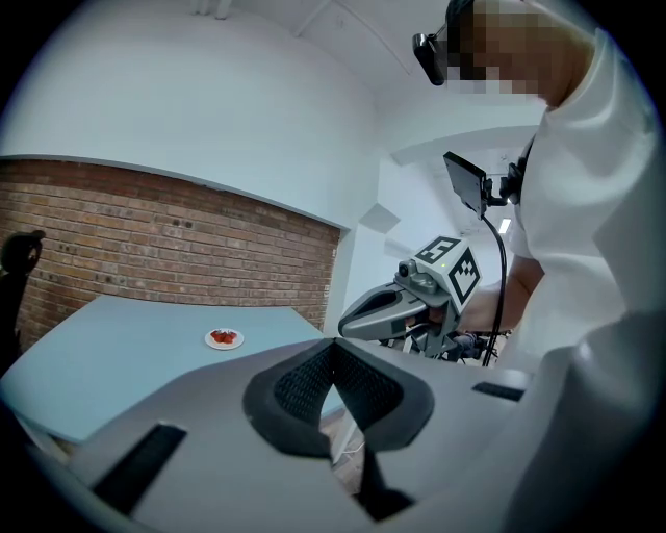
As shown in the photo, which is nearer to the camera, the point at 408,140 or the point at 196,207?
the point at 196,207

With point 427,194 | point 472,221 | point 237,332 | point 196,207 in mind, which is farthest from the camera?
point 472,221

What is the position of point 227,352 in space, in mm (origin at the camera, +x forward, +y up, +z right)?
(470, -325, -388)

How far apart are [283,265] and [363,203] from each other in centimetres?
76.9

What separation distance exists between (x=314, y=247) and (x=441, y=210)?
3.146 metres

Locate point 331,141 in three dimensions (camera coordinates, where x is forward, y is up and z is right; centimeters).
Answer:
(97.3, 90.0, -1.0)

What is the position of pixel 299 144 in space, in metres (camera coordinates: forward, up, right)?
(0.832, 0.754, -0.210)

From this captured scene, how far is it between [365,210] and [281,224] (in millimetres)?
630

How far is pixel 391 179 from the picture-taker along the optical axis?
1207 mm

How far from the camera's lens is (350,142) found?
3.551 ft

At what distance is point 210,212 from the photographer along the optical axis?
0.718 m

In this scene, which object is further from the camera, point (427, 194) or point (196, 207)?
point (427, 194)

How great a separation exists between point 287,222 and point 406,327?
1.015 metres

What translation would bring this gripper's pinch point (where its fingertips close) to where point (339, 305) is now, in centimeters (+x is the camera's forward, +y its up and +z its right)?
(113.9, -28.2, 4.8)

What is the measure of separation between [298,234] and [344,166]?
63.7cm

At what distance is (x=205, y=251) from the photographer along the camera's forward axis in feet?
2.394

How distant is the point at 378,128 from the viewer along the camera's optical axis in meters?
1.266

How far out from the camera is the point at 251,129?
2.112 feet

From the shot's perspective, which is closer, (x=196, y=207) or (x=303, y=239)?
(x=196, y=207)

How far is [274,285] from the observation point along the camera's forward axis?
3.356 ft

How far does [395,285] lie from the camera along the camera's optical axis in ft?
0.691

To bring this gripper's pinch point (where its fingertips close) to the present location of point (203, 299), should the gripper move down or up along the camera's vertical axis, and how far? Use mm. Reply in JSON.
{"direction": "down", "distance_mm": 148}

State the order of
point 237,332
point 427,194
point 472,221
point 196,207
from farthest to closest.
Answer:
1. point 472,221
2. point 427,194
3. point 196,207
4. point 237,332

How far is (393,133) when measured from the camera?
1.133 metres

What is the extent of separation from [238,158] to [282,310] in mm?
937

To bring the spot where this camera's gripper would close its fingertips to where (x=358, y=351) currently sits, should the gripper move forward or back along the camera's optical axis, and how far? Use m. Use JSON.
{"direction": "back", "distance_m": 0.020}

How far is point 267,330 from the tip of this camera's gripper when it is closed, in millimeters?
739
